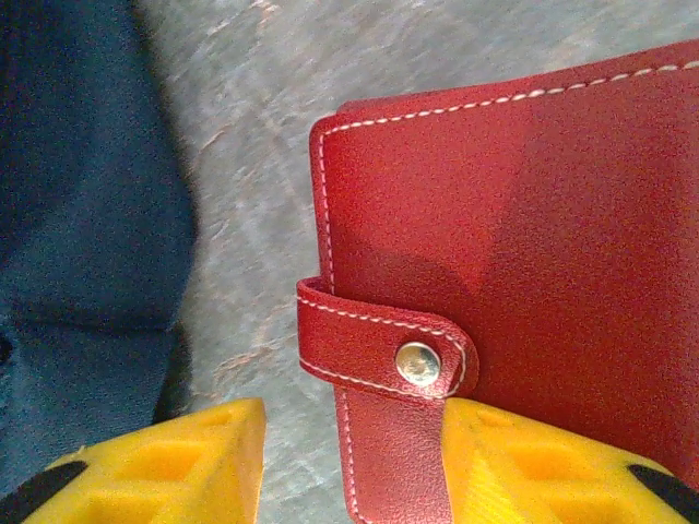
Question: Which sits further from the lens, the strap at (371, 349) or the surface at (607, 163)?
Answer: the strap at (371, 349)

Question: Compute the depth of the metal stud at (418, 362) in camera coordinates.
Answer: 3.4 inches

Question: In the actual world, the surface at (417, 322) is how far from the metal stud at (418, 362)?
Answer: 0.3 inches

Question: In this picture, how far from the camera is the surface at (605, 33)?
Answer: 3.1 inches

